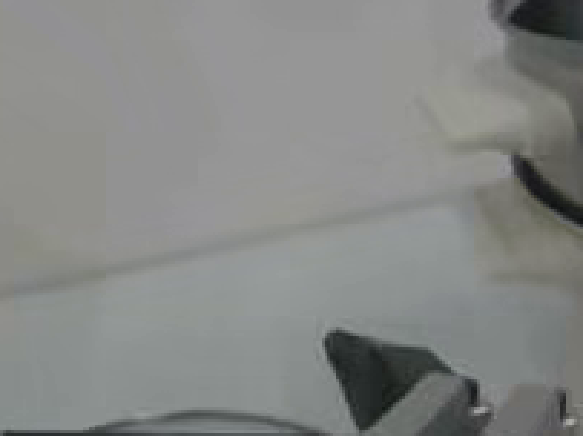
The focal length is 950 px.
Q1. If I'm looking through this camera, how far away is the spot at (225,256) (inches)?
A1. It's 30.0 in away.

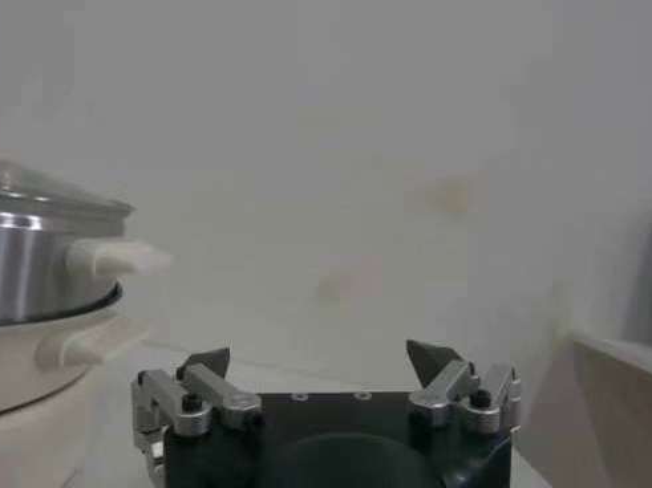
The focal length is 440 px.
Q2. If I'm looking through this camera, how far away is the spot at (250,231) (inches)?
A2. It's 26.7 in away.

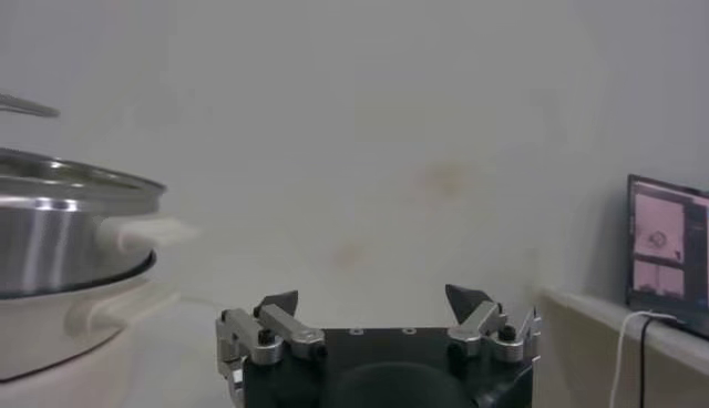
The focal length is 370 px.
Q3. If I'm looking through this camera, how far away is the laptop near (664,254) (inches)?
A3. It's 27.1 in away.

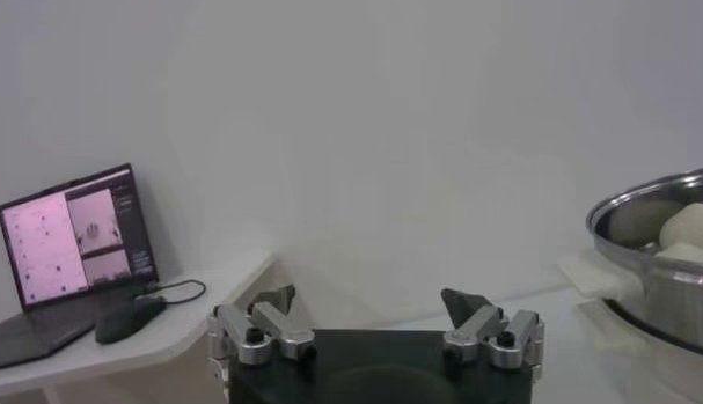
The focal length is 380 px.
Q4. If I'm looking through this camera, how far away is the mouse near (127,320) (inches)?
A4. It's 21.2 in away.

